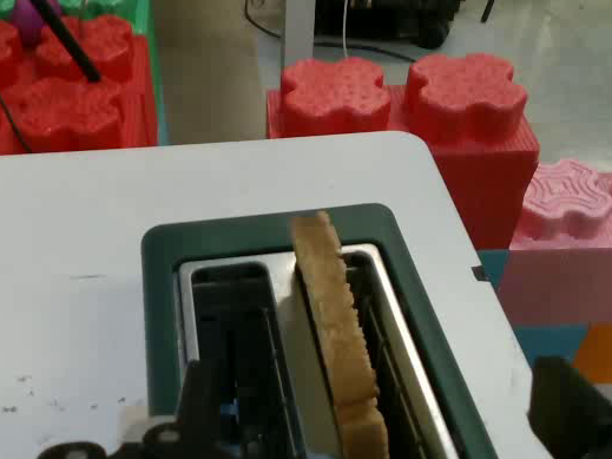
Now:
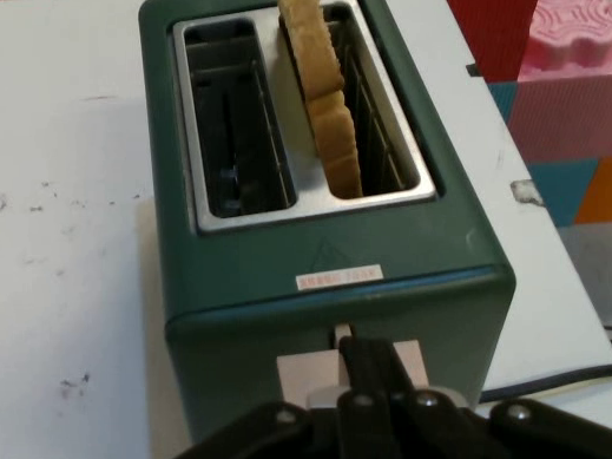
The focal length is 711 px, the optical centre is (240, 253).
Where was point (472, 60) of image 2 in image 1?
[477, 261]
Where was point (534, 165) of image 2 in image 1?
[524, 327]
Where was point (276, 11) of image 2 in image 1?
[291, 257]
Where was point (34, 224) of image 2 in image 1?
[5, 429]
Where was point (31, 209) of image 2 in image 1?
[3, 409]
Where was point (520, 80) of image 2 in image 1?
[512, 249]
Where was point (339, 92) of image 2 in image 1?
[372, 399]
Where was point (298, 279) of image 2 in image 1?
out of view
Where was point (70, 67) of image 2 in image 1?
[59, 240]
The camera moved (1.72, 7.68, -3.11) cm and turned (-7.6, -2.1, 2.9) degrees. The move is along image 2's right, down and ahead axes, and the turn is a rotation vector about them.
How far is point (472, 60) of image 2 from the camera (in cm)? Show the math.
Match in image 1: (477, 261)
Lens distortion: small
Without the rotation = (477, 261) rotated by (7.6, 2.1, -2.9) degrees = (506, 153)
Parallax in y = 153 - 60 = 93 px
Pixels from centre = 153 - 253 = -100 px
Depth = (focal length * move down - pixels from centre * move ahead) / parallax = (711 * 7.68 - (-100) * (-3.11)) / 93 = (5460.48 - 311) / 93 = 5149.48 / 93 = 55.4 cm
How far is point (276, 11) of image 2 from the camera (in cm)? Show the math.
Match in image 1: (291, 257)
Lens distortion: small
Without the rotation = (291, 257) rotated by (7.6, 2.1, -2.9) degrees = (316, 159)
Parallax in y = 159 - 11 = 148 px
Pixels from centre = 159 - 253 = -94 px
Depth = (focal length * move down - pixels from centre * move ahead) / parallax = (711 * 7.68 - (-94) * (-3.11)) / 148 = (5460.48 - 292.34) / 148 = 5168.14 / 148 = 34.9 cm
